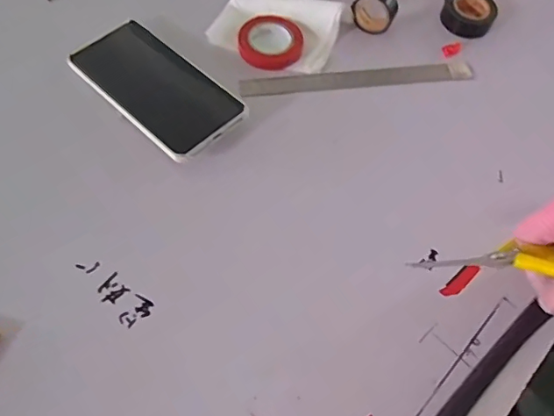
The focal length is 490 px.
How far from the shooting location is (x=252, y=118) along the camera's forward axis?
0.41 meters

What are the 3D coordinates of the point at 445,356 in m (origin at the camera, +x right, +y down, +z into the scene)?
(0.116, 0.102, 0.337)

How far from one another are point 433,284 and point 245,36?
0.904 feet

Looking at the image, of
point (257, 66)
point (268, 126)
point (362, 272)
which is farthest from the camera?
point (257, 66)

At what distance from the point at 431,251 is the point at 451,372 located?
3.51 inches

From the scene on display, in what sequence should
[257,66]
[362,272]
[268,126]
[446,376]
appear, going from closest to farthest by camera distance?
1. [446,376]
2. [362,272]
3. [268,126]
4. [257,66]

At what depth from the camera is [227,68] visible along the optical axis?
0.45m

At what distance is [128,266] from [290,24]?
0.27 meters

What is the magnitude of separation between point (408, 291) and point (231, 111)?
0.20 metres

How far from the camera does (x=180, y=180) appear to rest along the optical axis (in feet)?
1.23

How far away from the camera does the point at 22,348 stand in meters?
0.34

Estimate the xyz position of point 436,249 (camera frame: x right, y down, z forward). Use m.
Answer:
(0.123, 0.032, 0.374)

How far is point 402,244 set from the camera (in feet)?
1.24

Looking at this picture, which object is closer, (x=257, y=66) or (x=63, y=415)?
(x=63, y=415)

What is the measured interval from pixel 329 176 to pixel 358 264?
77 millimetres

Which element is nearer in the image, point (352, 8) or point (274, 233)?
point (274, 233)

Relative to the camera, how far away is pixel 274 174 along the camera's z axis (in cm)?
39.4

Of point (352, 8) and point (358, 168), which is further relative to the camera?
point (352, 8)

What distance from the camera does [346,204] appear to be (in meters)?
0.39

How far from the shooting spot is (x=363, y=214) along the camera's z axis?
15.27 inches

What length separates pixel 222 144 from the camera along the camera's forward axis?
393mm

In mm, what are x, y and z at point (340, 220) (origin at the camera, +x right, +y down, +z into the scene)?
(50, 10, 386)
